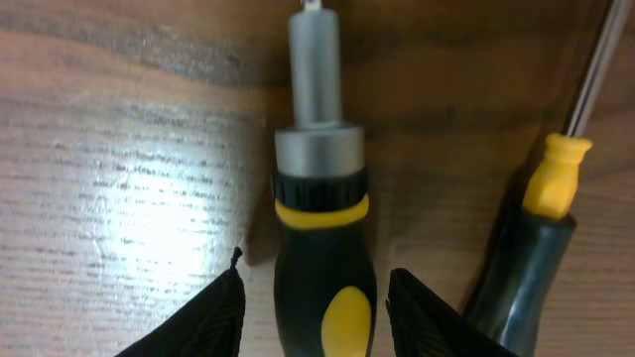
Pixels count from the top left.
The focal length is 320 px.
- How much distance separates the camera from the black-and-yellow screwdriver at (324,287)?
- Close to 0.08 m.
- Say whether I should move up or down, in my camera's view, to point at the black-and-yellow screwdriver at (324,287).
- Should be up.
